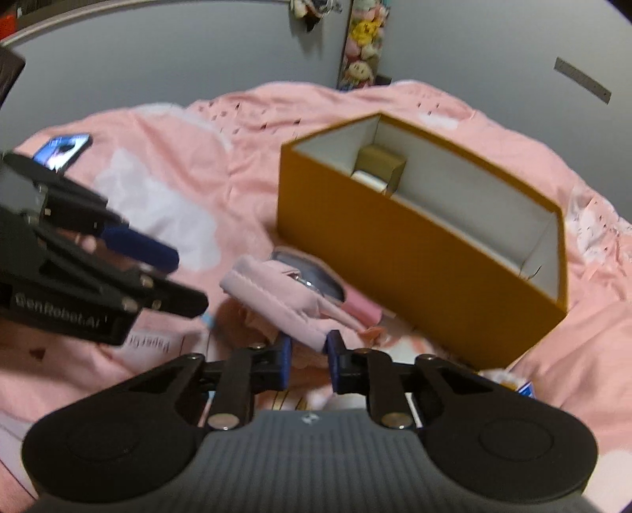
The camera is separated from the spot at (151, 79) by 967 mm.
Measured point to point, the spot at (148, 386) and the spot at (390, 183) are 404 mm apart.
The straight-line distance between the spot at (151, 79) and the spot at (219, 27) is 418 mm.
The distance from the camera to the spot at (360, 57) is 1663 mm.
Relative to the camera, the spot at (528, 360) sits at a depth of 213 mm.
